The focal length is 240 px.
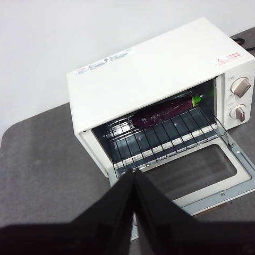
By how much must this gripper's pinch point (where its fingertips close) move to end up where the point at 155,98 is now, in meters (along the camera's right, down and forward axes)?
(0.048, -0.084, 0.313)

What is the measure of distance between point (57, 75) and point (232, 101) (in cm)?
54.5

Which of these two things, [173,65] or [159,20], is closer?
[173,65]

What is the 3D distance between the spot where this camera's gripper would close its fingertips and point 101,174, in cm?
51.1

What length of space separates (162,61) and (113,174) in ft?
0.897

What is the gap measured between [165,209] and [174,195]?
1.529 feet

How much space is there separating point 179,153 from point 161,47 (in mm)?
242

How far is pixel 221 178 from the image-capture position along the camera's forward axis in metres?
0.520

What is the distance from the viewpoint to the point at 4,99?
803mm

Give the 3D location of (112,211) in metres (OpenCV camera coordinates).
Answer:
(-0.005, 0.030, 0.085)

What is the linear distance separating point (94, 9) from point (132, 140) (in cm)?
38.3

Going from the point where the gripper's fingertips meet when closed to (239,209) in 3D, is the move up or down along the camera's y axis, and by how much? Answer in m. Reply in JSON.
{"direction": "down", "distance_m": 0.131}

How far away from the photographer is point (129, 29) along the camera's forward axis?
741 mm

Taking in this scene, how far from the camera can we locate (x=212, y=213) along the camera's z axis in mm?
480

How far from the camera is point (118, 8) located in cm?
69.1

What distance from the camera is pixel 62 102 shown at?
2.844 feet

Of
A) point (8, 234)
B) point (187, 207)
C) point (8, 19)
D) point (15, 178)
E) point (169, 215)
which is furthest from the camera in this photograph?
point (15, 178)

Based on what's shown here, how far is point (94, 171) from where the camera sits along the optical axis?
2.074 feet

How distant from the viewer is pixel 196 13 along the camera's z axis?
757 millimetres

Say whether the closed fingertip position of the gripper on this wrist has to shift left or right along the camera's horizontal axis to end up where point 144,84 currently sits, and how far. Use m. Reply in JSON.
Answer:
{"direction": "right", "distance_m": 0.030}

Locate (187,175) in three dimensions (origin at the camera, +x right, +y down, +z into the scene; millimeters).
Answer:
(138, 109, 549)

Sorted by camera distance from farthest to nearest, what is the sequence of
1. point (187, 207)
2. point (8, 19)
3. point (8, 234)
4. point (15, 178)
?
point (15, 178) → point (8, 19) → point (187, 207) → point (8, 234)

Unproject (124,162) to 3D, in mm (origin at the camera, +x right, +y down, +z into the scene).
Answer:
(-7, 83, 562)

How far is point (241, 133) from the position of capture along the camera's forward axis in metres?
0.577

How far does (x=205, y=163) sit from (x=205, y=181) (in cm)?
4.4

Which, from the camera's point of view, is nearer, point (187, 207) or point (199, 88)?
point (187, 207)

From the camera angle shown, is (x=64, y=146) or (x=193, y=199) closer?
(x=193, y=199)
